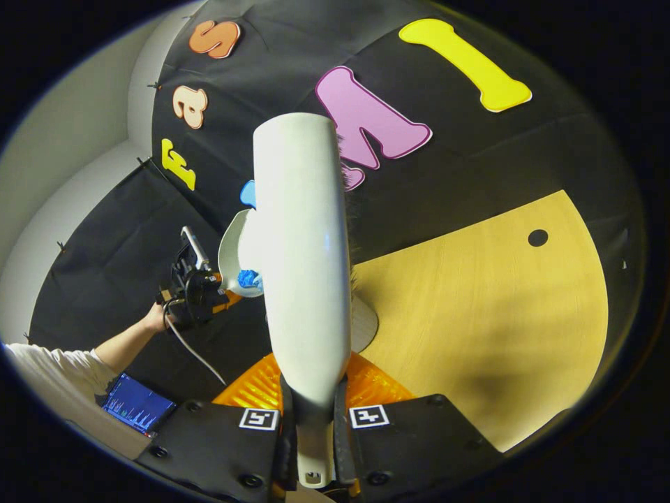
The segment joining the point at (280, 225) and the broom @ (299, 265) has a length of 0.017 m.
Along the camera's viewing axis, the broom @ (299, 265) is 0.079 m out.
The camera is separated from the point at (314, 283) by 0.080 m.
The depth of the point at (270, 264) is 0.082 m.
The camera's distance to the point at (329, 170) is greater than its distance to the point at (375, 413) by 0.022 m.
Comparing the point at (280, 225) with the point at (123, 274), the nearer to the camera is the point at (280, 225).
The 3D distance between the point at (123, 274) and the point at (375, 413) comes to 1.607 m.
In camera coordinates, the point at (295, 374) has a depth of 0.083 m.
